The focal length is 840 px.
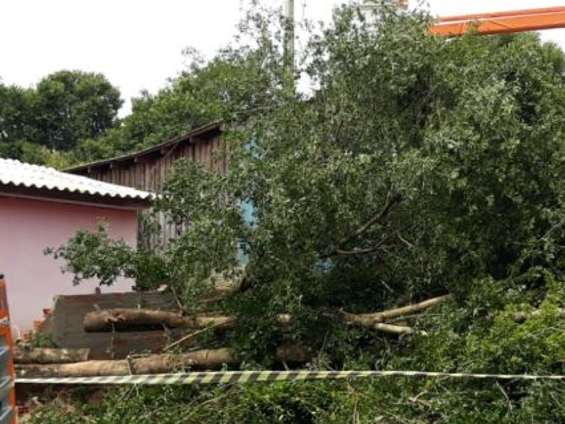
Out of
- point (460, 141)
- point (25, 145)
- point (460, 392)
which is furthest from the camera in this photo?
point (25, 145)

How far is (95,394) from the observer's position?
8.60 m

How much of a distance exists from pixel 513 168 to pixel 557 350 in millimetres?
2251

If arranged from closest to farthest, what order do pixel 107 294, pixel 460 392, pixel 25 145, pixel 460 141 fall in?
pixel 460 392 → pixel 460 141 → pixel 107 294 → pixel 25 145

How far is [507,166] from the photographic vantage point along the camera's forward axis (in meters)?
8.41

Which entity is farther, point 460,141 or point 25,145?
point 25,145

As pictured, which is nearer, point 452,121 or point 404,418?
point 404,418

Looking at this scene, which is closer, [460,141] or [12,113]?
[460,141]

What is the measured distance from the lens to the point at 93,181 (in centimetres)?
1634

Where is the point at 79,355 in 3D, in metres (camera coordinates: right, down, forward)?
(-2.24, 1.58, 9.10)

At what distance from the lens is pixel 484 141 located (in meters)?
8.17

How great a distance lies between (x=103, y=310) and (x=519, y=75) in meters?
5.17

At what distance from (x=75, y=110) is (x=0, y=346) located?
33768 mm

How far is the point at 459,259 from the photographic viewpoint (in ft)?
28.8

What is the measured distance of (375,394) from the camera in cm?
737

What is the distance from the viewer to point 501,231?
8.78 meters

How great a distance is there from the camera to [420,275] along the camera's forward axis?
9.05 metres

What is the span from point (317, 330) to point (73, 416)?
2.61 meters

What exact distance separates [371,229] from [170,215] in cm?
217

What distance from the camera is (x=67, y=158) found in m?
32.1

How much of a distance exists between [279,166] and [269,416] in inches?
93.0

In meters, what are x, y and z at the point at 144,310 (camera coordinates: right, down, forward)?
(-1.54, 1.10, 9.29)

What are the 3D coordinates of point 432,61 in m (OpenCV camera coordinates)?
(1.55, -1.56, 9.01)
